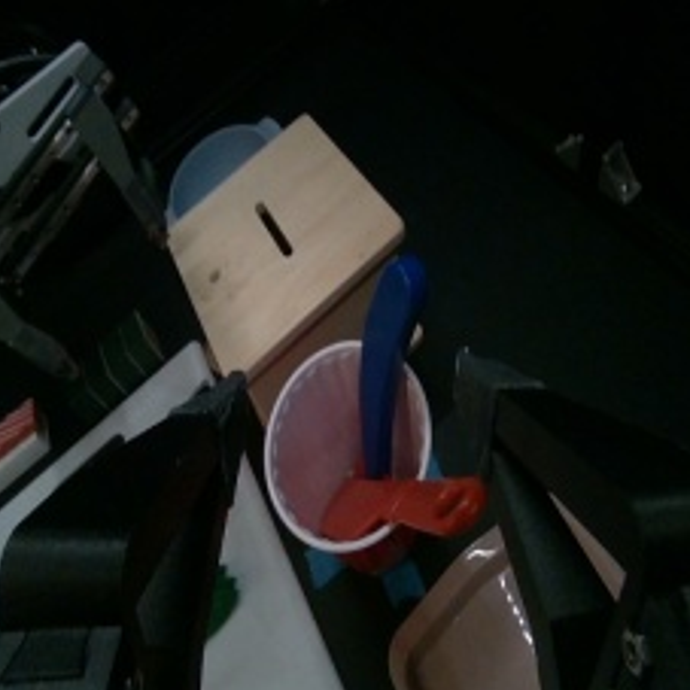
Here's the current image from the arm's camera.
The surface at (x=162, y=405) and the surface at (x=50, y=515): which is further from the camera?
the surface at (x=162, y=405)
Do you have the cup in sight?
yes
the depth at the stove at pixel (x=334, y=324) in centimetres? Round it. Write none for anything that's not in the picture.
none
